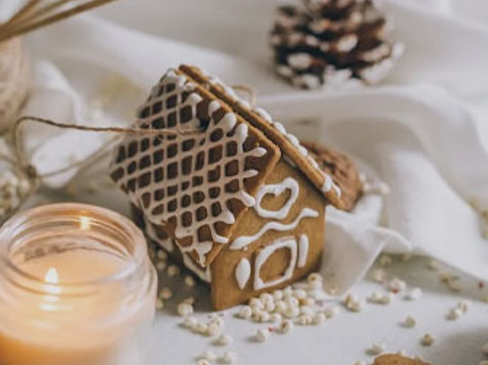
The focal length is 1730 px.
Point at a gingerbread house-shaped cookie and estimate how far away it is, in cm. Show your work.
Position in the image: (225, 188)
Endpoints: (149, 98), (300, 275)
Apparent size = √((300 - 149)² + (275 - 98)²) = 233 px
Real size ≈ 9.1 cm
Distance = focal length × real size / apparent size = 1730 × 9.1 / 233 = 67.6 cm
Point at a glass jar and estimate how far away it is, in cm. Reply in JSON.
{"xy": [70, 320], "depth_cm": 59.3}
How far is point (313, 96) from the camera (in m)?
0.774
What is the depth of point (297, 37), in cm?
79.2
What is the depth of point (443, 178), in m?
0.774
